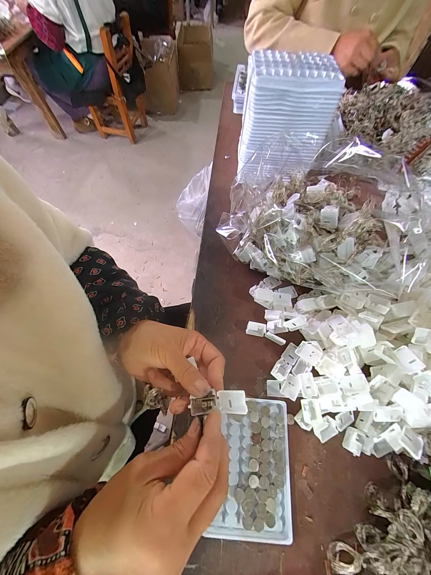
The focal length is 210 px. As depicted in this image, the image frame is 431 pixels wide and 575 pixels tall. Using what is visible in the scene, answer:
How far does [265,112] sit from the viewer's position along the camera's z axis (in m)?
0.321

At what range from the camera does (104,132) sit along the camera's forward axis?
5.035 ft

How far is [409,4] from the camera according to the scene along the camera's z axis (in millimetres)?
552

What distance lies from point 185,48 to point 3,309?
8.457 ft

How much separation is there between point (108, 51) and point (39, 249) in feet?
5.305

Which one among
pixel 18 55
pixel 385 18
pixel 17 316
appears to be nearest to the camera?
pixel 17 316

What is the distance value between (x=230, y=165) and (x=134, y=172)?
1327mm

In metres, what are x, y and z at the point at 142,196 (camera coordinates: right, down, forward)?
(-0.462, -0.576, 1.351)

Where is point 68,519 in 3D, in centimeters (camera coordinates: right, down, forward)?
(-10.7, 16.9, 15.6)

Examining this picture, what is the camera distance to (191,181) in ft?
3.770

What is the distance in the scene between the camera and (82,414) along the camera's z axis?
0.702 feet

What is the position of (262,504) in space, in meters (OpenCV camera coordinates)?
(0.050, 0.232, 0.228)

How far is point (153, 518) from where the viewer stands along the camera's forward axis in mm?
134

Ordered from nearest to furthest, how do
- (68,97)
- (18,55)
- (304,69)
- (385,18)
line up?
1. (304,69)
2. (385,18)
3. (18,55)
4. (68,97)

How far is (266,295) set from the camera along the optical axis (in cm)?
30.5

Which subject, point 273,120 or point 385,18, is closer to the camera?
point 273,120

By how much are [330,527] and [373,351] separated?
194mm

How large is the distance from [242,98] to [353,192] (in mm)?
379

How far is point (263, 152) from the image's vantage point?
1.206ft

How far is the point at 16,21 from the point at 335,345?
2.065 metres

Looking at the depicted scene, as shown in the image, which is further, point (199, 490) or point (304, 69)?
point (304, 69)

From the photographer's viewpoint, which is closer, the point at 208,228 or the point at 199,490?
the point at 199,490

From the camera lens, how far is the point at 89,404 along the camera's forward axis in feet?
0.712
